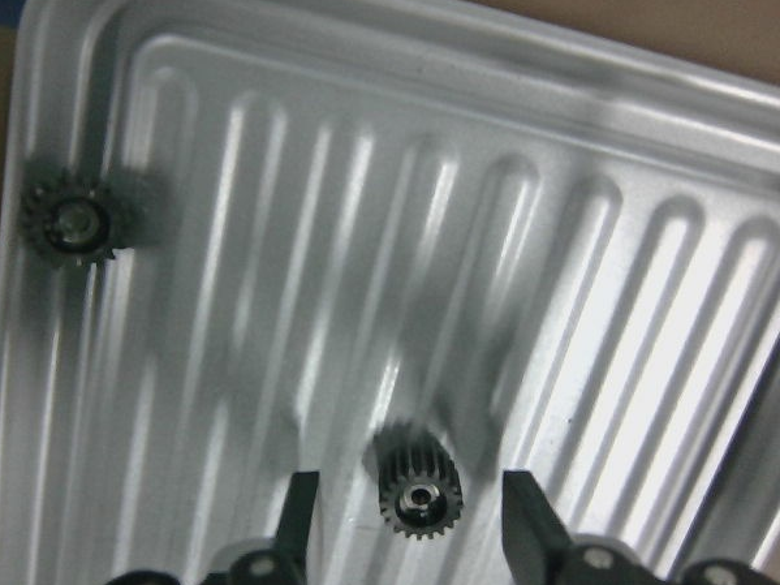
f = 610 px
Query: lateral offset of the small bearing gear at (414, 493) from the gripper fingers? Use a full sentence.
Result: The lateral shift required before the jaws line up with the small bearing gear at (414, 493) is 0.1 cm to the right.
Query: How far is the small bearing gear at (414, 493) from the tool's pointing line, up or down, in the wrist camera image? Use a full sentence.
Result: In the gripper's frame, the small bearing gear at (414, 493) sits relative to its pointing line, up or down, at 0.5 cm up.
